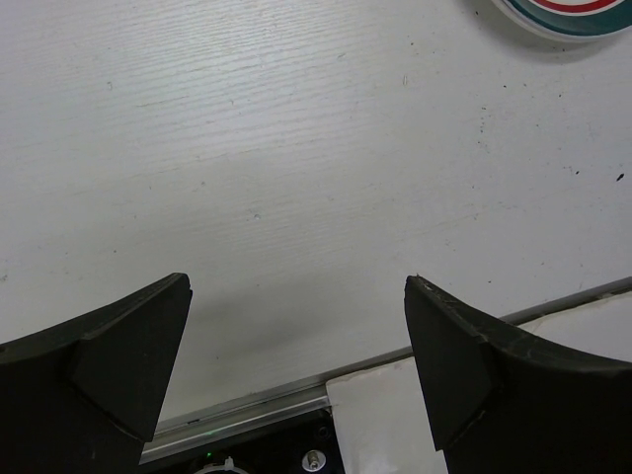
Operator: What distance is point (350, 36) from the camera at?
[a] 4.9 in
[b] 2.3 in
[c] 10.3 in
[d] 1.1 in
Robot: c
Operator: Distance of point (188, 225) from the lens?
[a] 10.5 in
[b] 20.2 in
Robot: a
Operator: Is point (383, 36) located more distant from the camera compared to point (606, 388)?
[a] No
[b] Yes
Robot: b
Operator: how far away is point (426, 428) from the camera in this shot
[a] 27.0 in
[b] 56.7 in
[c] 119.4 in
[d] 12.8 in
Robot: d
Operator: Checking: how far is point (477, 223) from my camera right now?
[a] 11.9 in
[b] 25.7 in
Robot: a
